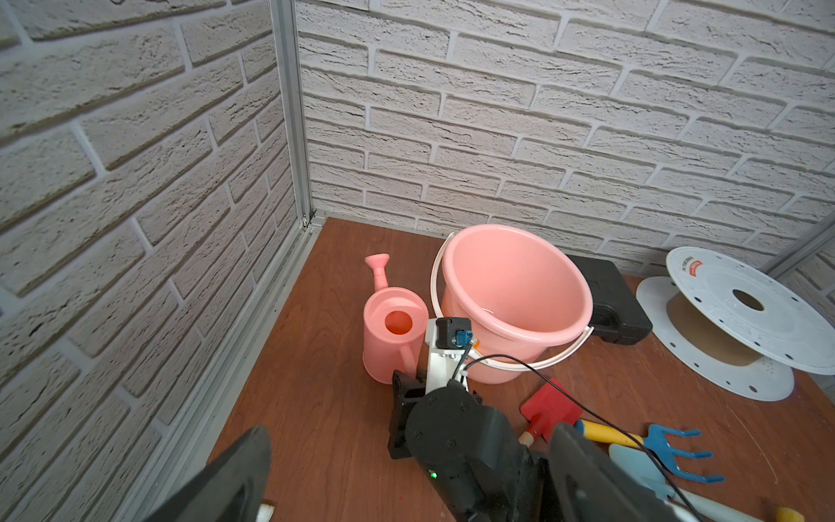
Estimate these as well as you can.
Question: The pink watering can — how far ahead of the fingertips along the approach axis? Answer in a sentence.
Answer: Measured along the approach axis, the fingertips are short of the pink watering can by 12.2 in.

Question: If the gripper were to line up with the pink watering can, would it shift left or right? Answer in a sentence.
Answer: Relative to the gripper, the pink watering can is on the left.

